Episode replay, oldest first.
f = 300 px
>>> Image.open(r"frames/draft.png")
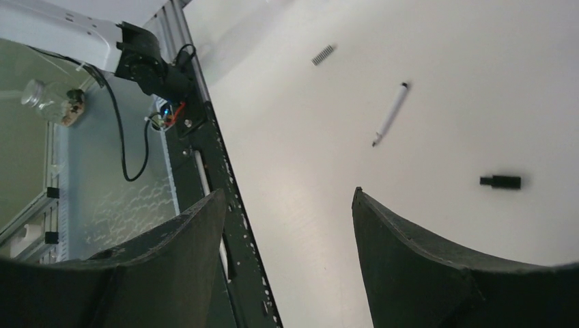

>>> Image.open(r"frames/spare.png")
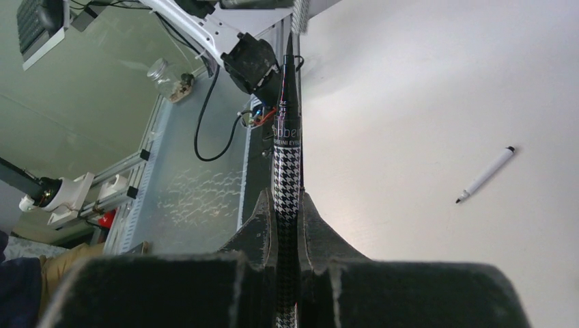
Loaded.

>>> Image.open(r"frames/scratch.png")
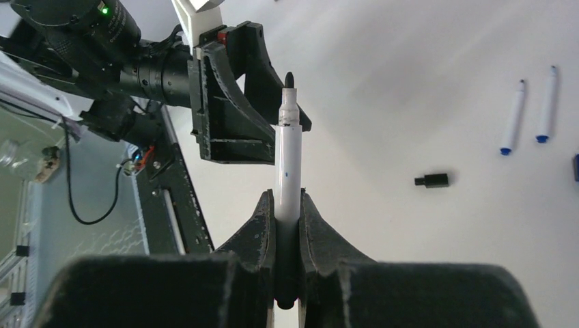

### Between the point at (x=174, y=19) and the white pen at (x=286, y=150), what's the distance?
80.9 centimetres

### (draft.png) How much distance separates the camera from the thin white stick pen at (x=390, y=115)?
36.6 centimetres

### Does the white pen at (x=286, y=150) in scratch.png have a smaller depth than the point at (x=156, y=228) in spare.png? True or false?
true

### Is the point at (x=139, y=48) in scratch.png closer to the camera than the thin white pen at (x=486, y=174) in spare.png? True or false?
true

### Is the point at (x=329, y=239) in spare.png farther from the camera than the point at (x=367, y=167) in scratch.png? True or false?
false

